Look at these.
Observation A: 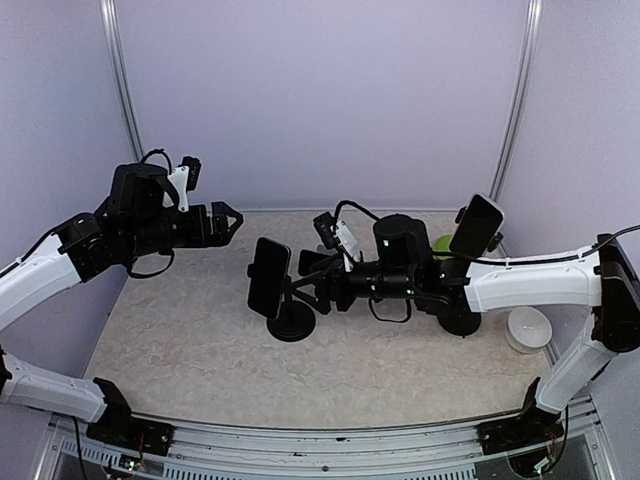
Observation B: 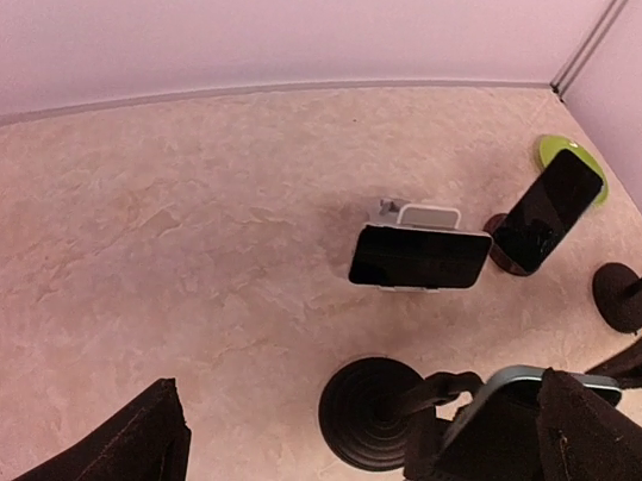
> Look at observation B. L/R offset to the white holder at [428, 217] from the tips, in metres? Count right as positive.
+0.070
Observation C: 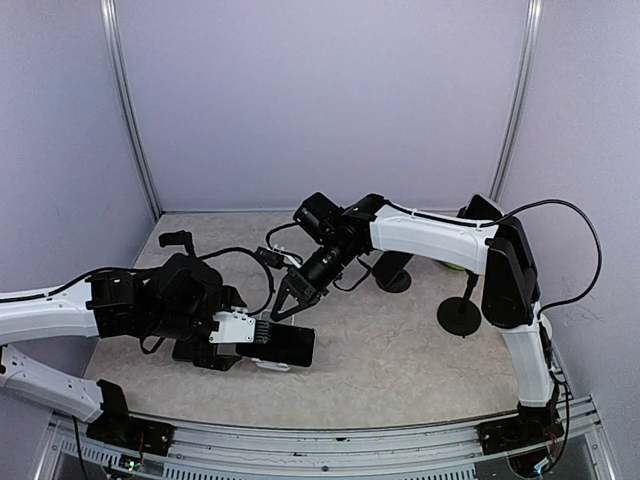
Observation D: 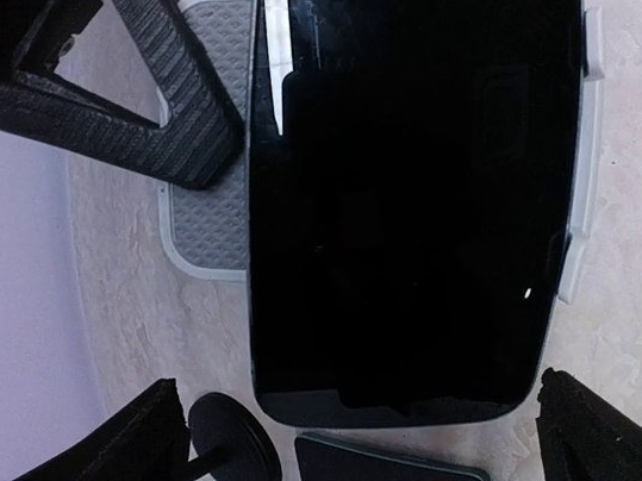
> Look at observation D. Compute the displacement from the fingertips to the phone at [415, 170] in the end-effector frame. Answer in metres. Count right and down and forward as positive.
(+0.010, -0.057, +0.009)
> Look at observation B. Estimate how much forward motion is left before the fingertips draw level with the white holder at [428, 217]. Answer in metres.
0.291
